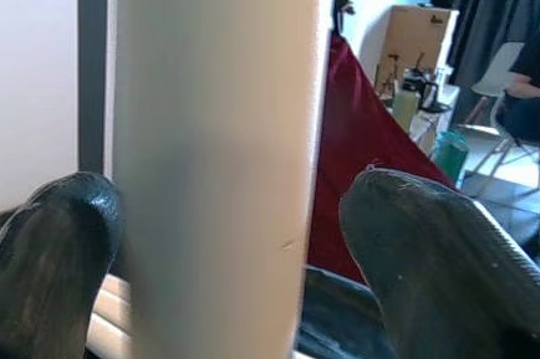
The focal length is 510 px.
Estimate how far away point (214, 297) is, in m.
0.09
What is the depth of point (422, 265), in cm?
7.3
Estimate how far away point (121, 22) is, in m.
0.09
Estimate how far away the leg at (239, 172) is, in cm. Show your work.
Physical span ≈ 3.7 cm
Endpoints: (113, 172), (310, 173)
Apparent span = √((310 − 113)² + (173 − 172)²) = 197 px
Depth = focal length × physical span / apparent span = 510 × 3.7 / 197 = 9.6 cm
